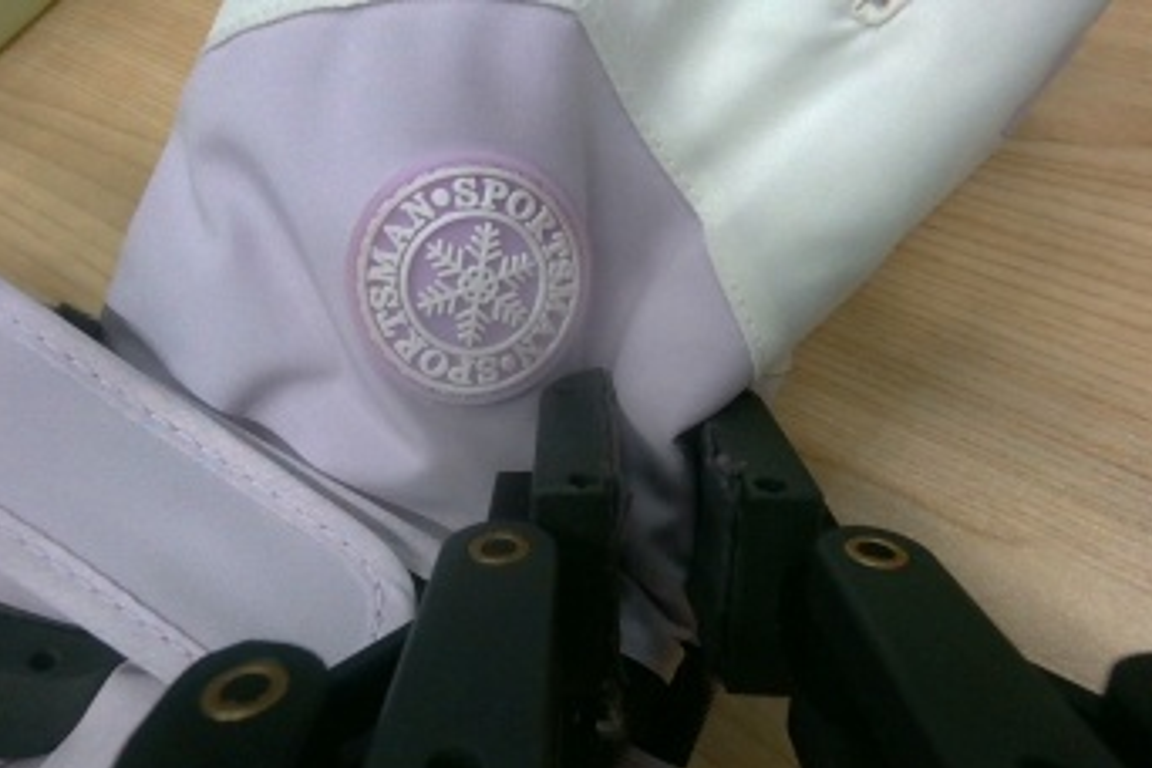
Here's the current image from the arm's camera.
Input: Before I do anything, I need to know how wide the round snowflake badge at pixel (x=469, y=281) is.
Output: The physical width of the round snowflake badge at pixel (x=469, y=281) comes out to 2.7 cm.
